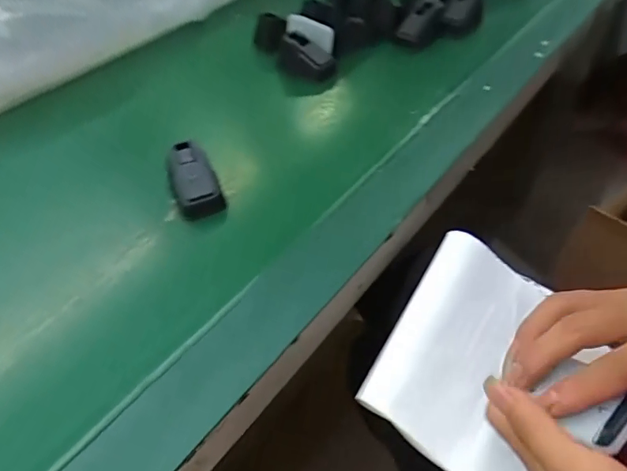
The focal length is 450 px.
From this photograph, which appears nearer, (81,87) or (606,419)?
(606,419)

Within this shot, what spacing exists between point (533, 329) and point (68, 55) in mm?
701

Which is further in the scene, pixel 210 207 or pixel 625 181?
pixel 625 181

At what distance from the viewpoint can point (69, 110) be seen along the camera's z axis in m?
0.850

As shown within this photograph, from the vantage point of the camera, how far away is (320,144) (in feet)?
3.072

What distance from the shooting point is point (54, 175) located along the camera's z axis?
0.924 metres

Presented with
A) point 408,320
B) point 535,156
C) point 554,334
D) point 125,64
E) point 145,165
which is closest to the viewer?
point 554,334

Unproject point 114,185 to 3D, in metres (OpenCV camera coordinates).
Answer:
(-0.422, -0.106, 0.958)

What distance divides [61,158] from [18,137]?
0.081 metres

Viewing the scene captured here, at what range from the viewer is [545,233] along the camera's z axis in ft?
5.392

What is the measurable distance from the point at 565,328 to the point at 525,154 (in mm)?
1155

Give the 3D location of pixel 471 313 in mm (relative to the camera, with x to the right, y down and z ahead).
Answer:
(128, 63, 367)

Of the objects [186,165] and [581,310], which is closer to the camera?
[581,310]

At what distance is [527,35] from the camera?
2.123ft

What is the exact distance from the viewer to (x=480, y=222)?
1.526 m

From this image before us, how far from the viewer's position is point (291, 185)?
1.127 meters

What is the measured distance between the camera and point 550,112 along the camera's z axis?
1176 millimetres

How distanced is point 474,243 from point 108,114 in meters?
0.774

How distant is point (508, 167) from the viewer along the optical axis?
4.333ft

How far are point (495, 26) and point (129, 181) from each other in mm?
741

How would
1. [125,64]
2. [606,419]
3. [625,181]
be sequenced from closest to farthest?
[606,419] → [125,64] → [625,181]

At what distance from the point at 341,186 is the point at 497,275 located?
28.66 inches

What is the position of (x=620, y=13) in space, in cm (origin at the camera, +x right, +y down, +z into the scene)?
(50.7, -36.6, 74.9)
